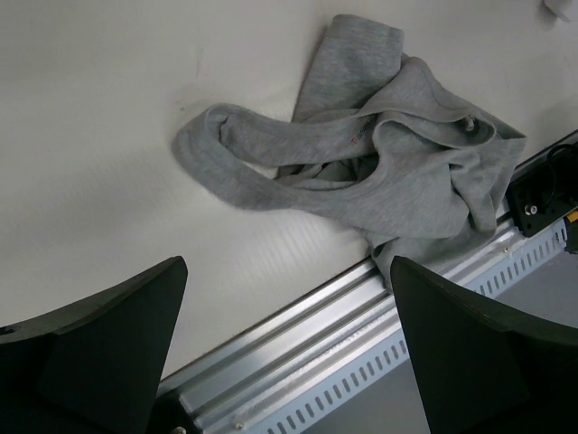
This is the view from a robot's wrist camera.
> Along the viewing direction, how far away is the metal rail located at (361, 344)?
[A] 37cm [B] 143cm [C] 73cm [D] 19cm
A
> How much extra depth does the point at (500, 74) have over the point at (208, 382)?
[A] 6cm [B] 3cm
A
> Give me the depth of the point at (109, 293).
[A] 6cm [B] 10cm
B
> hey which is further back, the point at (420, 37) or the point at (414, 128)
[A] the point at (420, 37) [B] the point at (414, 128)
A
> Distance between the metal rail located at (361, 344) and the point at (420, 37) please
[A] 16cm [B] 32cm
B
